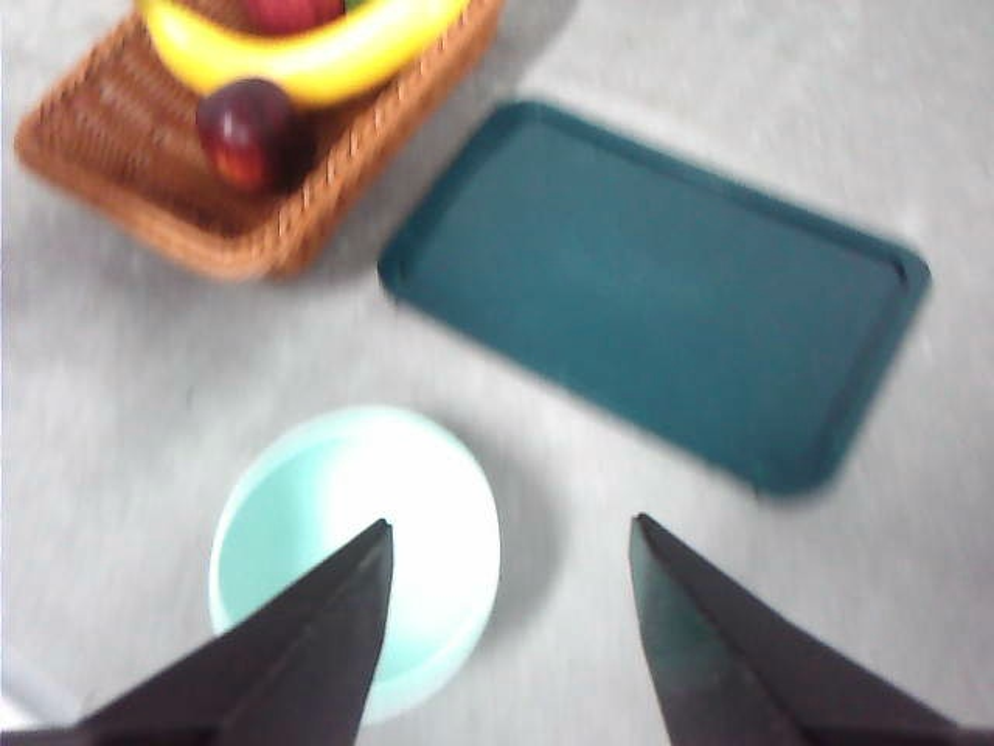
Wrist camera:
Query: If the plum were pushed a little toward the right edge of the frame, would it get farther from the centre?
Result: No.
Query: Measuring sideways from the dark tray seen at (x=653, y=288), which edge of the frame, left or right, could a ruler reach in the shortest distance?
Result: Right.
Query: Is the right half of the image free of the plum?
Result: Yes.
